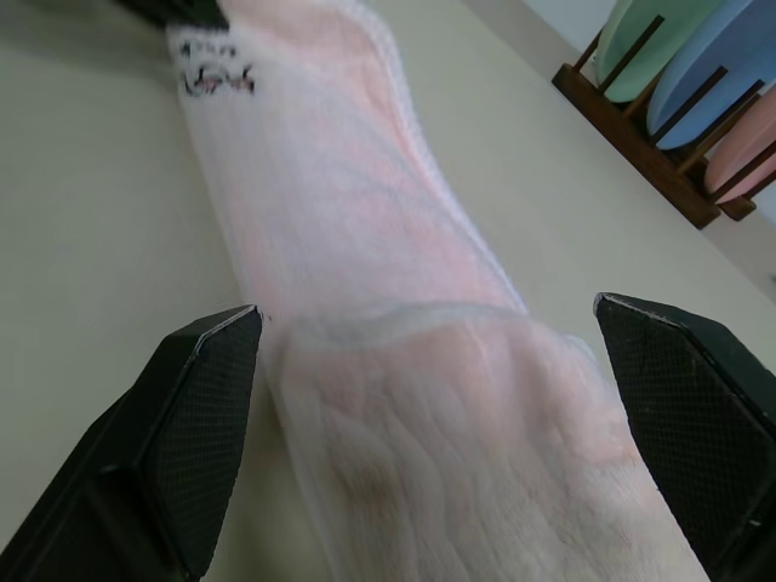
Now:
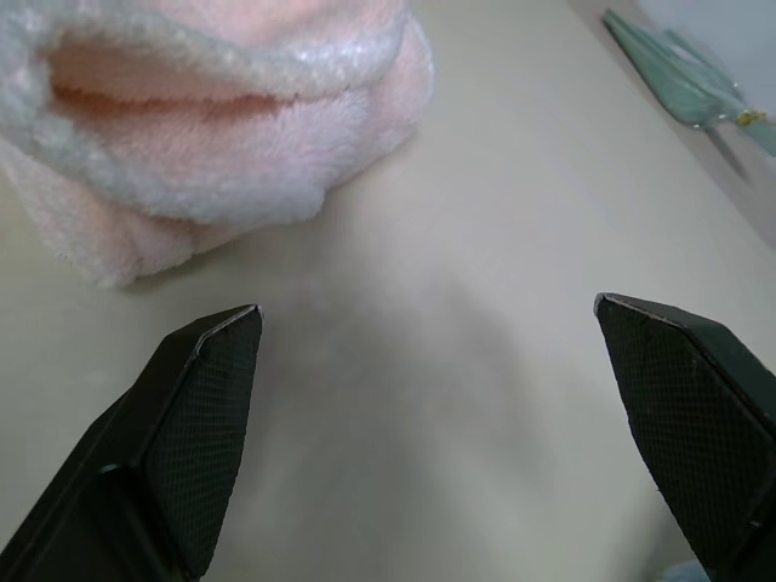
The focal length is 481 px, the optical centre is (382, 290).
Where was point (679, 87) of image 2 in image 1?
out of view
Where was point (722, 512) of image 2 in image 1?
on the gripper
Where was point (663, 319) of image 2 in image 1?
on the gripper
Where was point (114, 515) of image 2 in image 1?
on the gripper
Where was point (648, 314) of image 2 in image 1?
on the gripper
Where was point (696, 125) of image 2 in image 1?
out of view
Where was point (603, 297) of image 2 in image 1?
on the gripper
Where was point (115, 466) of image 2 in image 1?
on the gripper
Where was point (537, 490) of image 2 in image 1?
out of view
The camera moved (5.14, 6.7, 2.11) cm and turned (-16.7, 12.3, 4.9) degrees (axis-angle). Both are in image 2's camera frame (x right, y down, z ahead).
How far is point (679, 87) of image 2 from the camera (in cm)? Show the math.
In image 1: out of view, so can't triangulate
Depth ≈ 41.6 cm
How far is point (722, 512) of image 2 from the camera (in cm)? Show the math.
In image 1: it moves with the camera, so can't triangulate
Depth ≈ 6.4 cm
